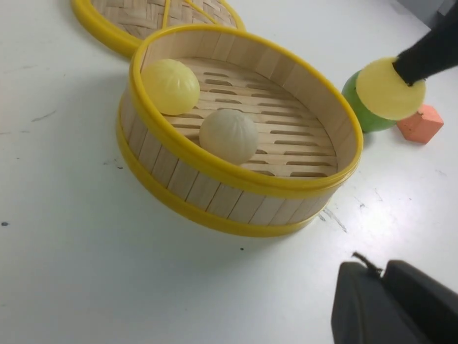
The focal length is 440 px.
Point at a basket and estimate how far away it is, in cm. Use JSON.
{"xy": [230, 170], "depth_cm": 32.7}
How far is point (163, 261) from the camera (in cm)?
32.9
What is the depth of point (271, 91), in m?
0.496
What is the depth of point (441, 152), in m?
0.596
